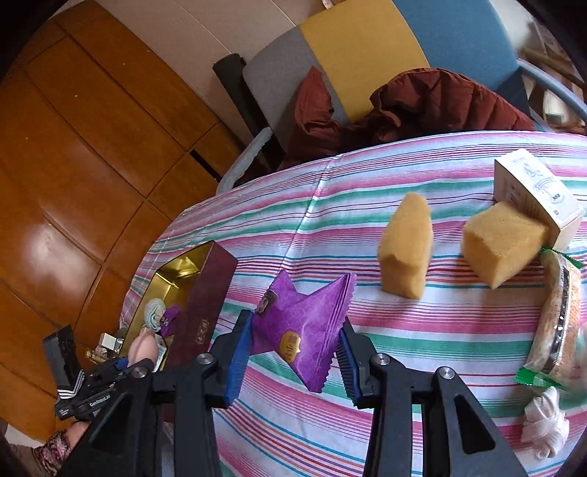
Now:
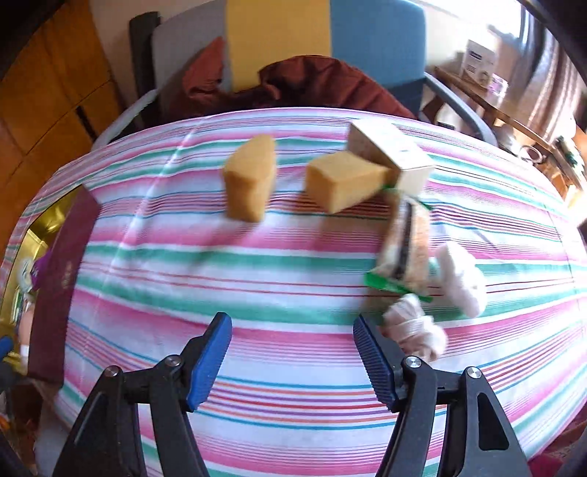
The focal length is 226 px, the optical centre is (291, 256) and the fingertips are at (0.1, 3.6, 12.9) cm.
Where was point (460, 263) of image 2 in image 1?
out of view
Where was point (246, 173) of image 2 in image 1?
[407, 257]
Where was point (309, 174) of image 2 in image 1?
[466, 239]
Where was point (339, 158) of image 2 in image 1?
[496, 220]
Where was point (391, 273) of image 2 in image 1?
[542, 366]
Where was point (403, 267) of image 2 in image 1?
[553, 356]
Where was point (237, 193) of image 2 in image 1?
[396, 273]
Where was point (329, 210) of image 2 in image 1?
[489, 283]
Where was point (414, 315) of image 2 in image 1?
[549, 413]
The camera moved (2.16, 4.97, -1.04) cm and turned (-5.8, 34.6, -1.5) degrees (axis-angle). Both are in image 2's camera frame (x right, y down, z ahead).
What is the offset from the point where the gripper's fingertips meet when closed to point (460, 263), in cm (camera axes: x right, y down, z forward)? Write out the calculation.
In image 1: out of view, so can't triangulate
Depth by eye ~ 14.0 cm
Right of the camera ~ 13.2 cm
Down from the camera ~ 0.5 cm
From the fingertips = (right, down, depth) - fingertips = (13.2, 0.5, 14.0) - (0.1, 3.6, 12.9) = (13.1, -3.1, 1.1) cm
Between the fingers? no
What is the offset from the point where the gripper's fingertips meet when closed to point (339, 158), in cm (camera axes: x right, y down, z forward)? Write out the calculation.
In image 1: (496, 220)
Lens distortion: too large to triangulate
Depth by eye ~ 20.1 cm
Right of the camera ~ 4.6 cm
Down from the camera ~ -9.5 cm
From the fingertips = (right, down, depth) - fingertips = (4.6, -9.5, 20.1) - (0.1, 3.6, 12.9) = (4.5, -13.1, 7.2) cm
Between the fingers? no
